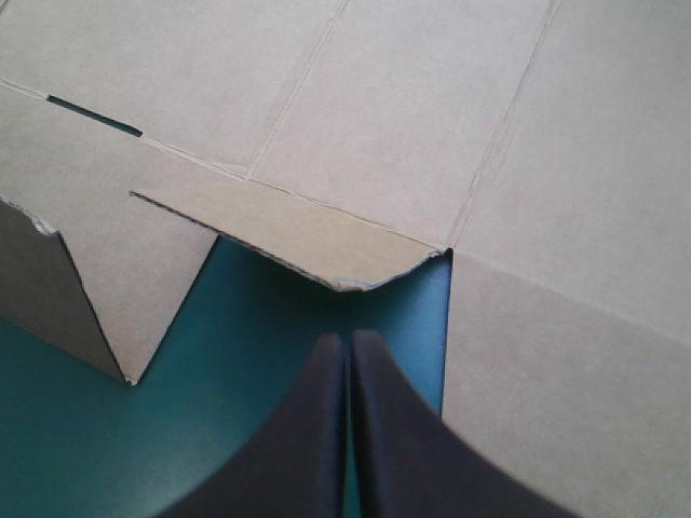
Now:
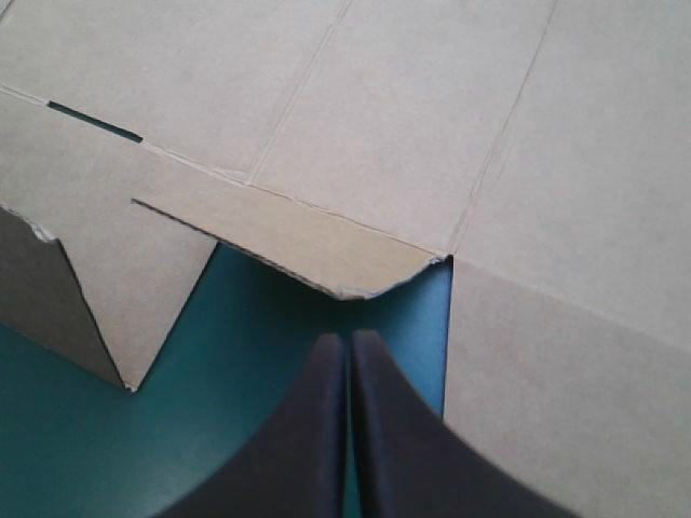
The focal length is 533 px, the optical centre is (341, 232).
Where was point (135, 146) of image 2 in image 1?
[135, 140]
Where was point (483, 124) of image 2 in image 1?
[482, 118]
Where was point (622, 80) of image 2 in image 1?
[622, 73]
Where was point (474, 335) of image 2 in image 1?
[473, 328]
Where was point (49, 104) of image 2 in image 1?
[48, 98]
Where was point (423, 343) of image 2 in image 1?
[423, 336]
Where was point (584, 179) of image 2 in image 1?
[584, 173]
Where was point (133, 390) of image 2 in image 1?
[133, 383]
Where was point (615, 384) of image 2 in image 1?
[614, 377]
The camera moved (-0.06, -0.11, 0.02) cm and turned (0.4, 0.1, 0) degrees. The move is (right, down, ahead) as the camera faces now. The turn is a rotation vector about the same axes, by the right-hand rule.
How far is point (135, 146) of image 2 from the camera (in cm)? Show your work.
Same point in image 1: (135, 140)
Lens distortion: small
Corrected for the turn = (135, 140) rotated by (-0.4, -0.1, 0) degrees = (134, 144)
Shift in y = 144 − 146 = -2 px, too small to triangulate
Depth ≈ 27.0 cm
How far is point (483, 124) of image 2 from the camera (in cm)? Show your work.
Same point in image 1: (482, 118)
Lens distortion: small
Corrected for the turn = (482, 118) rotated by (-0.4, -0.1, 0) degrees = (481, 122)
Shift in x = 481 − 483 = -2 px, too small to triangulate
Depth ≈ 24.0 cm
